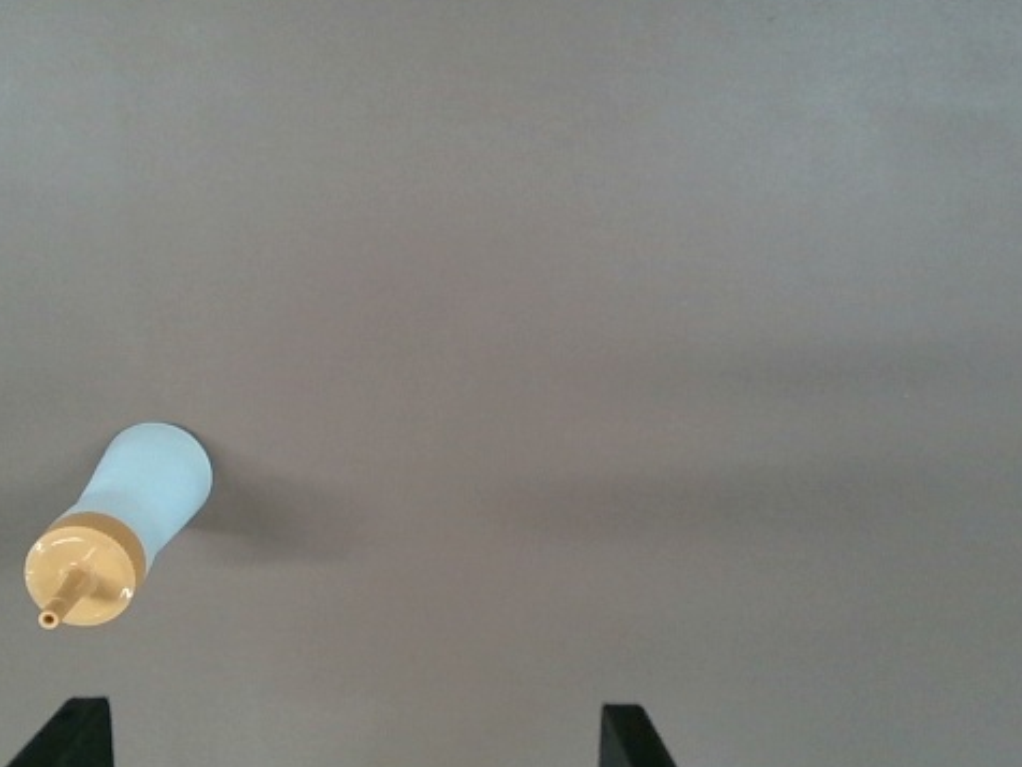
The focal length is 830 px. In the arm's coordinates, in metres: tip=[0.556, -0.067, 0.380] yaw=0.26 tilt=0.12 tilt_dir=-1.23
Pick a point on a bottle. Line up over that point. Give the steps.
Bottle: at (91, 563)
Going straight down, the gripper lands at: (388, 372)
Gap right in the image ~ -0.139 m
Gap up in the image ~ -0.061 m
Image right, in the arm's axes = (cos(yaw), sin(yaw)) = (cos(0.26), sin(0.26)) = (0.966, 0.257)
Image up, in the arm's axes = (-sin(yaw), cos(yaw)) = (-0.257, 0.966)
Move = gap right * image right + gap up * image up = -0.139 * (0.966, 0.257) + (-0.061) * (-0.257, 0.966) = (-0.119, -0.095) m
Goal = tip + move = (0.556, -0.067) + (-0.119, -0.095) = (0.437, -0.162) m
Length of the move = sqrt((-0.119)**2 + (-0.095)**2) = 0.152 m
Lined up before moving (within 0.02 m)? 0.152 >= 0.02, so no
